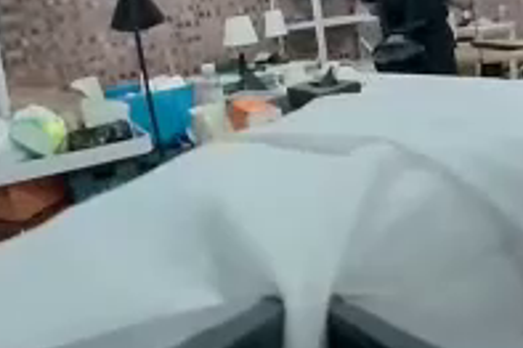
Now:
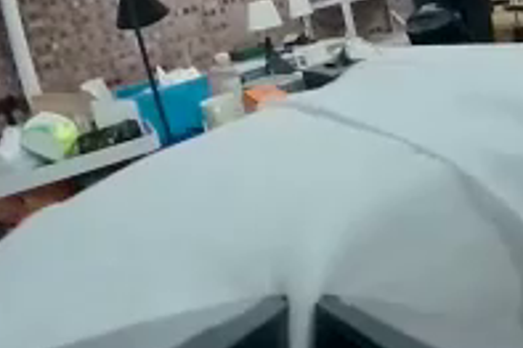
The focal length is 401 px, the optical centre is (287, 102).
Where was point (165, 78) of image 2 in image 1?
[152, 83]
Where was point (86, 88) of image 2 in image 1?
[76, 86]
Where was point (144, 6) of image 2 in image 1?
[145, 10]
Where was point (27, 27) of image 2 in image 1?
out of view
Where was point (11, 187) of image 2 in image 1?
out of view
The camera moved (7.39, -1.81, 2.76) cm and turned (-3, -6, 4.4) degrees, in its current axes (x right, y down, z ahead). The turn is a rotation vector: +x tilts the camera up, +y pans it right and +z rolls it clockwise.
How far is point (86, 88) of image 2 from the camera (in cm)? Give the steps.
Match in image 1: (76, 86)
Lens distortion: too large to triangulate
Depth ≈ 84.5 cm
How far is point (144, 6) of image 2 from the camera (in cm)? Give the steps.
Match in image 1: (145, 10)
Lens distortion: too large to triangulate
Depth ≈ 90.1 cm
